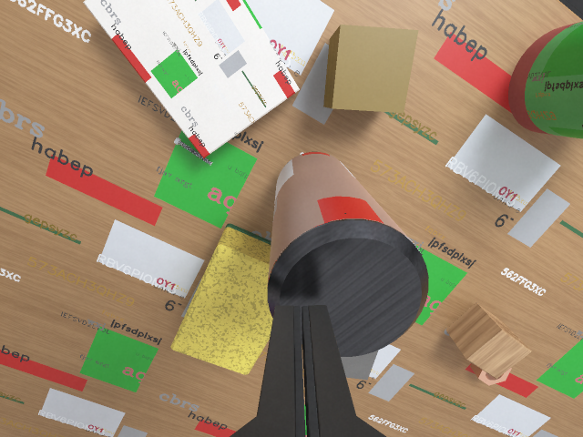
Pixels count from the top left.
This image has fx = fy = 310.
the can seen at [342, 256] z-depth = 0.09 m
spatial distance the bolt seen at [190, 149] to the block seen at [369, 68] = 0.12 m
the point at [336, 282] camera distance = 0.10 m
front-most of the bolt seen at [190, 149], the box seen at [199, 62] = the box
